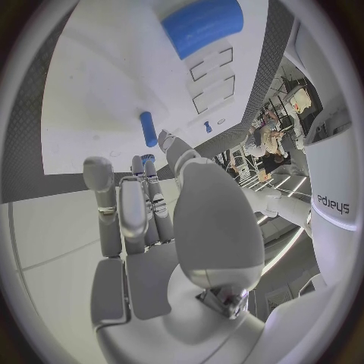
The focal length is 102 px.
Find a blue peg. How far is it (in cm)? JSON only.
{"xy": [148, 129], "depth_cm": 12.3}
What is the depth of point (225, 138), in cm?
40.6
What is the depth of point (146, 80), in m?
0.089
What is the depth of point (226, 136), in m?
0.390
